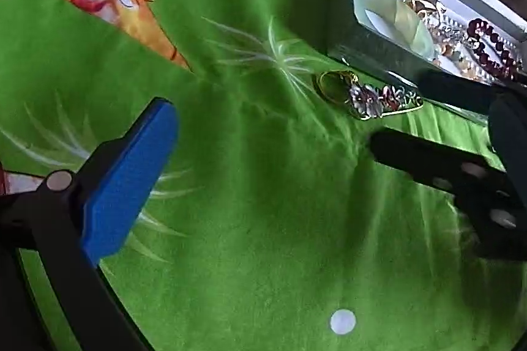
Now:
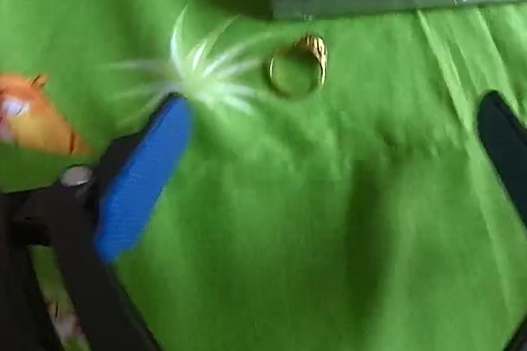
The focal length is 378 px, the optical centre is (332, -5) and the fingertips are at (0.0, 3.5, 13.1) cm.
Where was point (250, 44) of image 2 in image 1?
[309, 59]
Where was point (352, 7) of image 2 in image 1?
[372, 69]
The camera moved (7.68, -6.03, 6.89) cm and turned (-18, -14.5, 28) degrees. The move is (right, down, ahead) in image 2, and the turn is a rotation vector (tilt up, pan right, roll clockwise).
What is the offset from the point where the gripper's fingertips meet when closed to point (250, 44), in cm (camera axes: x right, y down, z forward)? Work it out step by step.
Same point in image 1: (309, 59)
Lens distortion: small
With the camera's turn undone = (309, 59) rotated by (18, 14.5, -28) degrees = (407, -77)
Disparity in x = 407 - 250 = 157 px
Pixels from centre = 407 - 332 = 75 px
Depth = (focal length · move right - pixels from centre · move ahead) / disparity = (378 · 7.68 - 75 · 6.89) / 157 = (2903.04 - 516.75) / 157 = 2386.29 / 157 = 15.2 cm
Right of the camera = (x - centre x) · depth / focal length = (250 - 332) · 15.2 / 378 = -3.3 cm
Down from the camera = (y - centre y) · depth / focal length = (44 - (-5)) · 15.2 / 378 = 2.0 cm
Offset = (right, down, depth) - fingertips = (-3.3, 2.0, 15.2) - (0.0, 3.5, 13.1) = (-3.3, -1.5, 2.1) cm
Is that point where the fingertips would close? no
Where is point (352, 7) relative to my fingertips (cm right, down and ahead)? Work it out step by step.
Same point in image 1: (372, 69)
Lens distortion: small
With the camera's turn undone = (372, 69) rotated by (18, 14.5, -28) degrees = (473, -100)
Disparity in x = 473 - 352 = 121 px
Pixels from centre = 473 - 332 = 141 px
Depth = (focal length · move right - pixels from centre · move ahead) / disparity = (378 · 7.68 - 141 · 6.89) / 121 = (2903.04 - 971.49) / 121 = 1931.55 / 121 = 16.0 cm
Right of the camera = (x - centre x) · depth / focal length = (352 - 332) · 16.0 / 378 = 0.8 cm
Down from the camera = (y - centre y) · depth / focal length = (7 - (-5)) · 16.0 / 378 = 0.5 cm
Offset = (right, down, depth) - fingertips = (0.8, 0.5, 16.0) - (0.0, 3.5, 13.1) = (0.8, -3.0, 2.9) cm
Is that point where the fingertips would close? no
